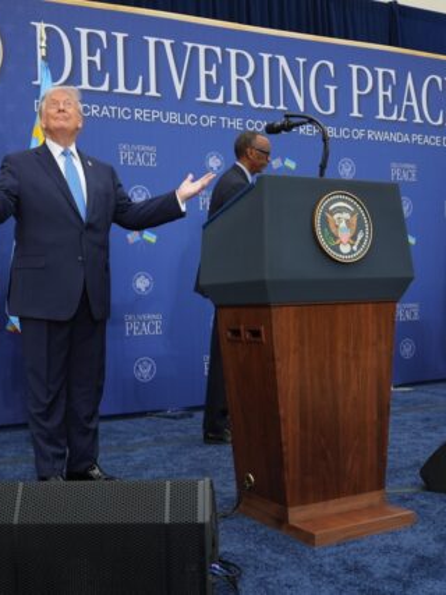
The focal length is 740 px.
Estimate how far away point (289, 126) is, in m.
2.996
